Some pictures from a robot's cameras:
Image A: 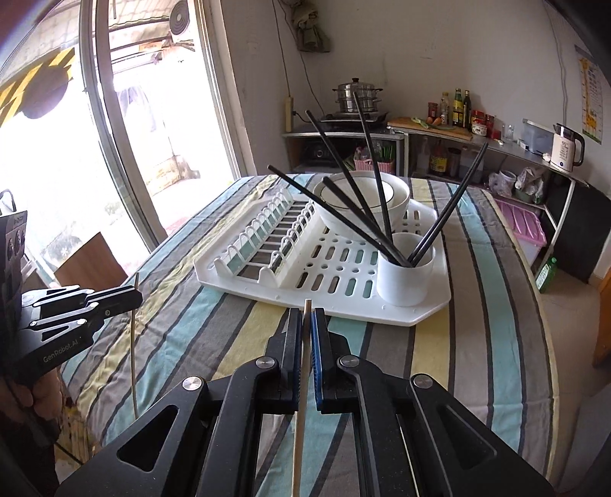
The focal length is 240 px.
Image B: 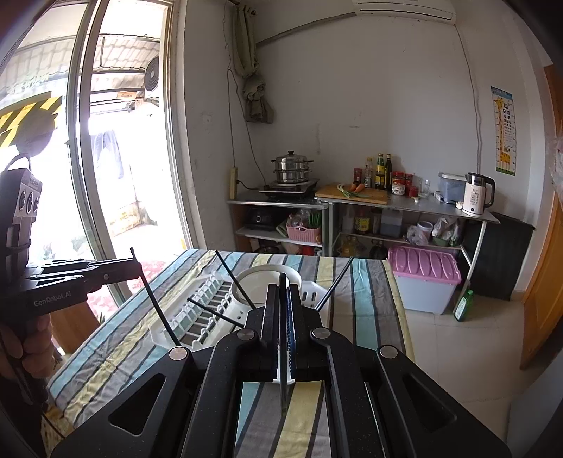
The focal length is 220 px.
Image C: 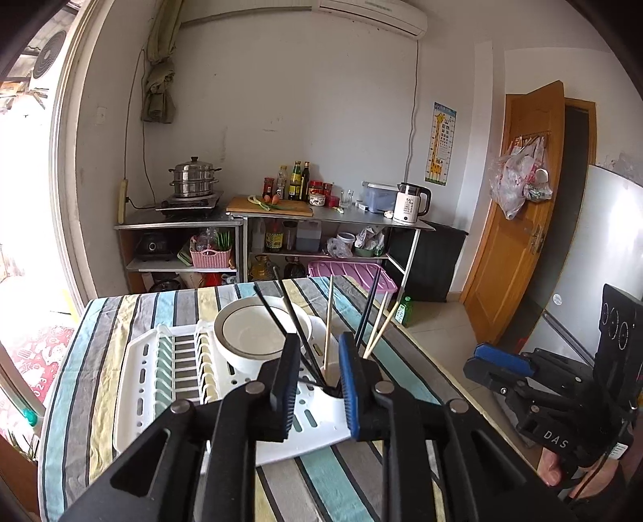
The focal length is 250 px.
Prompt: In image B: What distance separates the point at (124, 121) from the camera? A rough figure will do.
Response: Maybe 84 in.

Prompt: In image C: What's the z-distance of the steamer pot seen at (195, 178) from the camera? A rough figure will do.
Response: Looks like 45 in.

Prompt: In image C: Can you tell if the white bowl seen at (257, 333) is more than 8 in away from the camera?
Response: Yes

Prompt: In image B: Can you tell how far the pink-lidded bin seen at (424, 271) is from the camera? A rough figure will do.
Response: 45 in from the camera.

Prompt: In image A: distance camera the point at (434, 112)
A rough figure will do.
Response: Maybe 44 in.

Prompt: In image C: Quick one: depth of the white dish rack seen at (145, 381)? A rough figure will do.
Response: Estimated at 12 in.

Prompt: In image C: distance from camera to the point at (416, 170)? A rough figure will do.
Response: Roughly 66 in.

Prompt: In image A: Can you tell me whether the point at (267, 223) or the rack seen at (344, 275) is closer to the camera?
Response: The rack seen at (344, 275) is closer.

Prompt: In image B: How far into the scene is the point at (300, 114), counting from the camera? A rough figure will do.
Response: It's roughly 60 in from the lens.

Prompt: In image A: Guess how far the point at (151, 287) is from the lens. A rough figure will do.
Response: 15 in or so.

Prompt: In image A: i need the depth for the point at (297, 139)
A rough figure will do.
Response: Its depth is about 56 in.

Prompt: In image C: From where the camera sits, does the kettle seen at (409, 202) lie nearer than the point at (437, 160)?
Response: Yes

